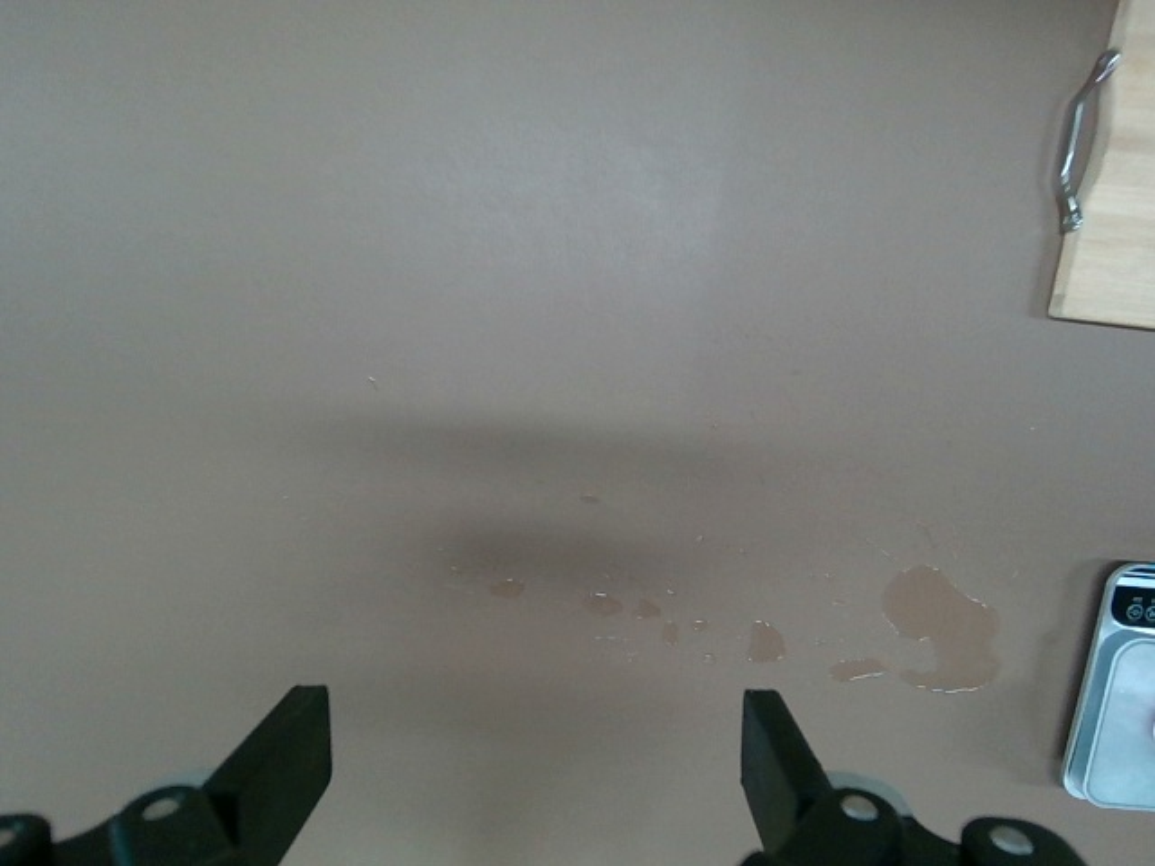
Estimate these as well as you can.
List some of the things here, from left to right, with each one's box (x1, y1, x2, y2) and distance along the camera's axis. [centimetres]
1. water puddle: [489, 579, 525, 599], 54.4 cm
2. water puddle: [585, 592, 623, 617], 54.8 cm
3. water puddle: [747, 621, 787, 664], 55.7 cm
4. water puddle: [830, 659, 886, 682], 56.3 cm
5. water puddle: [882, 565, 1000, 693], 55.2 cm
6. silver digital scale: [1063, 563, 1155, 810], 54.4 cm

